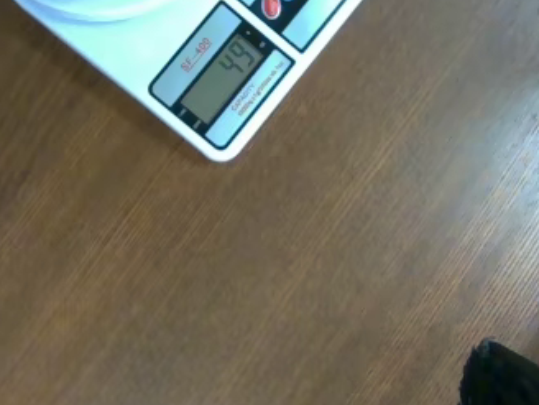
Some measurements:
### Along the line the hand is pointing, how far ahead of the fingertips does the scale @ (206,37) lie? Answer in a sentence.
Projected onto the approach axis, the distance from the fingertips to the scale @ (206,37) comes to 0.236 meters.

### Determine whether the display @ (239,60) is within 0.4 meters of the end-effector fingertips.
Yes.

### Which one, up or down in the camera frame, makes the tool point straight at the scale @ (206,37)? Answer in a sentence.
In image space, the end effector points at the scale @ (206,37) after moving up.

